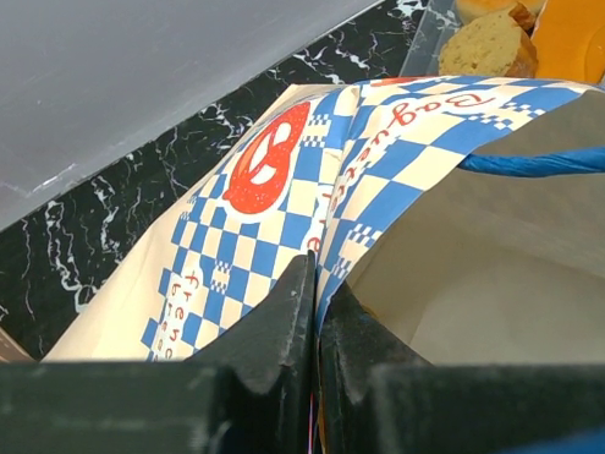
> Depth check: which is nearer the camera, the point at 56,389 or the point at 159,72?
The point at 56,389.
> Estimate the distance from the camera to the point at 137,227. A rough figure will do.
0.55 m.
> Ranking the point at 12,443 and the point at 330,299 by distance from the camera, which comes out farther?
The point at 330,299.
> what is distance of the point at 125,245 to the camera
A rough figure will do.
0.54 m.
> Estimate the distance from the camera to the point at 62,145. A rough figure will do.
0.61 m.
